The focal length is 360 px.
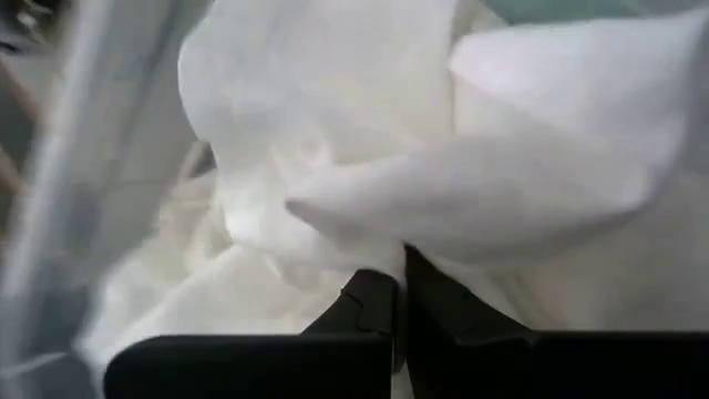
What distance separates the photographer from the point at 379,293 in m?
0.074

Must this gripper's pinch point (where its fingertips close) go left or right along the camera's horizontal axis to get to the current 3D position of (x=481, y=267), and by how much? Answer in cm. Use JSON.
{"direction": "right", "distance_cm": 2.9}

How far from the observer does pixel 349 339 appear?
0.035 metres

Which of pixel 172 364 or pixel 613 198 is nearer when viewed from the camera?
pixel 172 364

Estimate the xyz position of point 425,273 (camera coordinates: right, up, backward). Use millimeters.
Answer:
(16, -17, -85)

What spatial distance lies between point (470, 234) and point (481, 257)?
0.033 feet

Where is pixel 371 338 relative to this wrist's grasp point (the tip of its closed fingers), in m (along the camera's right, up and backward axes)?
(-0.009, 0.005, 0.074)

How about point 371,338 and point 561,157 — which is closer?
point 371,338

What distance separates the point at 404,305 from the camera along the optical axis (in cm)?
8.7

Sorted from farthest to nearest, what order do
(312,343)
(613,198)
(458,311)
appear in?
(613,198) → (458,311) → (312,343)

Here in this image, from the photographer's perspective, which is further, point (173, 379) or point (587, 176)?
point (587, 176)

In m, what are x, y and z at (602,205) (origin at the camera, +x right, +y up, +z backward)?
(0.070, -0.001, -0.102)

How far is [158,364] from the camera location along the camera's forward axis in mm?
36

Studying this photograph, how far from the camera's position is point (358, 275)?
83mm

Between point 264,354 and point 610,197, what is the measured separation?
108 mm

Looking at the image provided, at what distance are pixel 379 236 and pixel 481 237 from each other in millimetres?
30

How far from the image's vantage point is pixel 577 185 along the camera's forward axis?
0.104 m

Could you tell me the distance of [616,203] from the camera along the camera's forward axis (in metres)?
0.102

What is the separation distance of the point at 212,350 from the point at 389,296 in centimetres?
4.4

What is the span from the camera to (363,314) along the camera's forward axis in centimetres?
6.5

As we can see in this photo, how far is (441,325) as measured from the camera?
6.2 cm

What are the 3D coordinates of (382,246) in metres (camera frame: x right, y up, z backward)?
(0.007, -0.013, -0.107)

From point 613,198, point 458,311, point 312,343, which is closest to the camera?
point 312,343

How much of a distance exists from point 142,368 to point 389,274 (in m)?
0.058

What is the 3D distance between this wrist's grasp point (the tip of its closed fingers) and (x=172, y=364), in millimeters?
79
